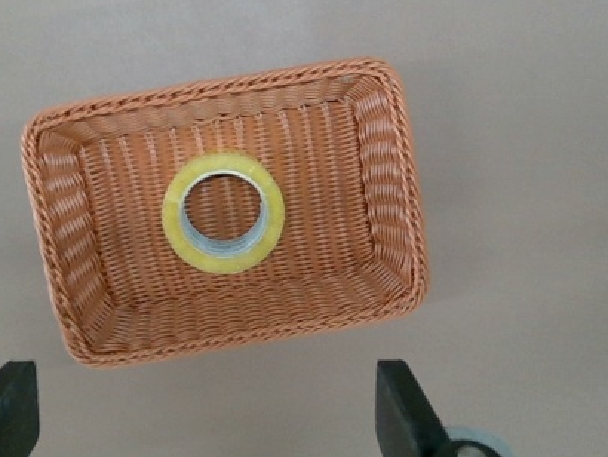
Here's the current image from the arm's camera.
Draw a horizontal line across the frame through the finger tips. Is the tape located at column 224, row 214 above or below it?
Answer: Above
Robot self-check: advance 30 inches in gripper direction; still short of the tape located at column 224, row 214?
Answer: No
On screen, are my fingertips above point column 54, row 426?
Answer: Yes
